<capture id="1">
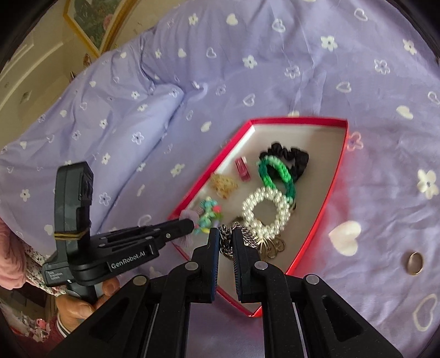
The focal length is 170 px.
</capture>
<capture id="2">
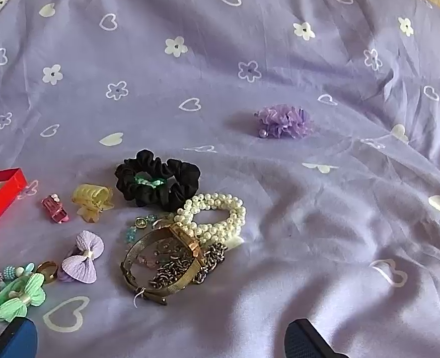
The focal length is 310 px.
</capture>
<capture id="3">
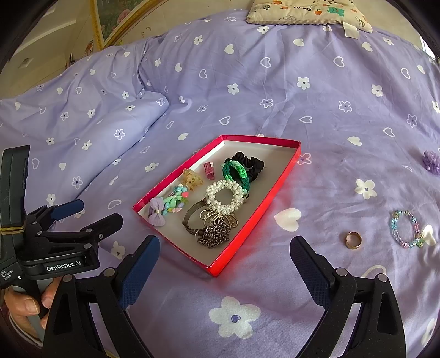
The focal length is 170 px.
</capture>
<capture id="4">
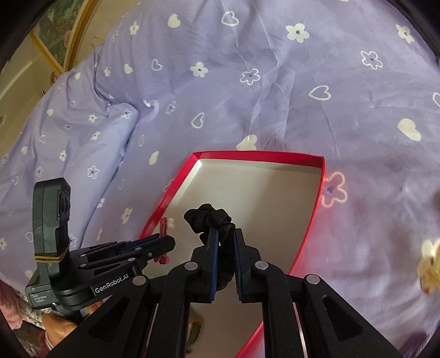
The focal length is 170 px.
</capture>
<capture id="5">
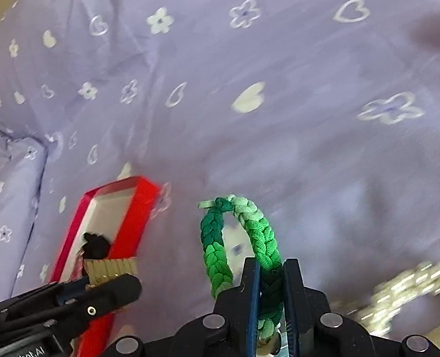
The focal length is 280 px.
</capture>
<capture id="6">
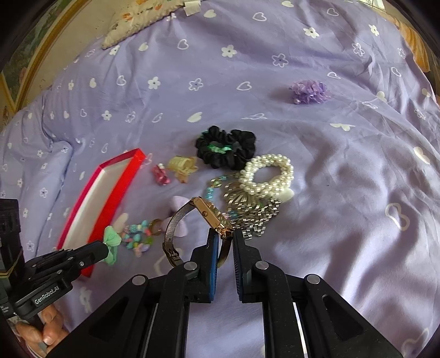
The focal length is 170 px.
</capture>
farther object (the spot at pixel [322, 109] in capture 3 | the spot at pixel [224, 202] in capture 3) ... spot at pixel [322, 109] in capture 3
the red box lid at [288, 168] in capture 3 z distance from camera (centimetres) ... 26.0
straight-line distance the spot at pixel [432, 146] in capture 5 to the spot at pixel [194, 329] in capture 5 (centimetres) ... 14.6
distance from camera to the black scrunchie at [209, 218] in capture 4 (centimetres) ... 13.4
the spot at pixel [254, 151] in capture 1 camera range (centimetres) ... 30.5
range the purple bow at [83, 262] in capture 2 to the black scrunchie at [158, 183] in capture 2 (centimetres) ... 11.3
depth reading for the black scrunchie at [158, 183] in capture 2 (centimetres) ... 30.4
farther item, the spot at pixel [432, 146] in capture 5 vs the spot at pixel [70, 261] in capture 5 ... spot at pixel [70, 261] in capture 5
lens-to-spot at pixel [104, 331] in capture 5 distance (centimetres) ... 23.6
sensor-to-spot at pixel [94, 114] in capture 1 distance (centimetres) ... 53.9
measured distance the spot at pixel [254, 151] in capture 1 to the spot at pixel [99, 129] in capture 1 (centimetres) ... 67.6
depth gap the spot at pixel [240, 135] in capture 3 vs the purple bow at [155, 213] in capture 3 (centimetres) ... 13.1
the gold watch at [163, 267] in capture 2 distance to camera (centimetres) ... 23.0
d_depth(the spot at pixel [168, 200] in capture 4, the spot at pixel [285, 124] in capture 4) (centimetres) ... 4.4
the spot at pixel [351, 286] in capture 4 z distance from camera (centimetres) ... 8.7
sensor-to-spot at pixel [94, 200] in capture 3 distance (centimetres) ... 39.1
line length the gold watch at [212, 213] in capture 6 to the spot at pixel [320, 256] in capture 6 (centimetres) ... 9.1
